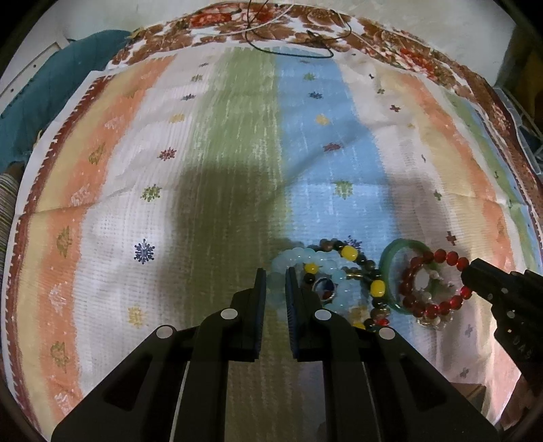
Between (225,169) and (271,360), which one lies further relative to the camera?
(225,169)

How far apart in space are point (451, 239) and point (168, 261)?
0.300 meters

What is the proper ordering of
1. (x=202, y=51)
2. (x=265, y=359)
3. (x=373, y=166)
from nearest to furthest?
1. (x=265, y=359)
2. (x=373, y=166)
3. (x=202, y=51)

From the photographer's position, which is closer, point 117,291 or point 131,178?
point 117,291

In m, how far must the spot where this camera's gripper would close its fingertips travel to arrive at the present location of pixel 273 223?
0.061

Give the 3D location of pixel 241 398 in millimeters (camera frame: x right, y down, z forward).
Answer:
(-26, 131, 115)

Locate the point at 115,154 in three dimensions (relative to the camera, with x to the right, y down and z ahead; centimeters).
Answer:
(-20.6, -9.0, 20.1)

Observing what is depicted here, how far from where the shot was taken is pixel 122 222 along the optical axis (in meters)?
0.166

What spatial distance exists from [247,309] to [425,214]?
217mm

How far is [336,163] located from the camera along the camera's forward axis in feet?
0.684

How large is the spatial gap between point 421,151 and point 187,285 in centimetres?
32.7

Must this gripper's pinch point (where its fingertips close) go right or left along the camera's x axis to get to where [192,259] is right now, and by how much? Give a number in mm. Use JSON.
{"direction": "left", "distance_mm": 68}

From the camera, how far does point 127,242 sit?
0.159 m

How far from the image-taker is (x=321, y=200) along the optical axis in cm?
19.1

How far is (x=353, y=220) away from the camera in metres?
0.185

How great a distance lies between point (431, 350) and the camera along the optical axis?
13.4cm

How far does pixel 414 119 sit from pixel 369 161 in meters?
0.179

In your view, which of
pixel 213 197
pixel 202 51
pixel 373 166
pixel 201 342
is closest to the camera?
pixel 201 342

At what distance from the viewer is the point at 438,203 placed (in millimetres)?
199

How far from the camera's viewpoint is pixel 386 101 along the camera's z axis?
0.918 ft

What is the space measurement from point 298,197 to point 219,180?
0.254ft

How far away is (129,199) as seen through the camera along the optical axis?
0.577 ft

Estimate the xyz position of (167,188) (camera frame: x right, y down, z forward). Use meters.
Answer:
(-0.107, -0.036, 0.185)

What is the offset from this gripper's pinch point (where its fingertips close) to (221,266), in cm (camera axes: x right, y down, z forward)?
(-4.3, -0.1, 3.1)

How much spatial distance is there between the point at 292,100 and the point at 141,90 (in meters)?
0.277

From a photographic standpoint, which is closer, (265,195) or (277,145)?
(265,195)

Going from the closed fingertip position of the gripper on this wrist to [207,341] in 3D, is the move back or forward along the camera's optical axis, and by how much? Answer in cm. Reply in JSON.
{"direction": "back", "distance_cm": 7.1}
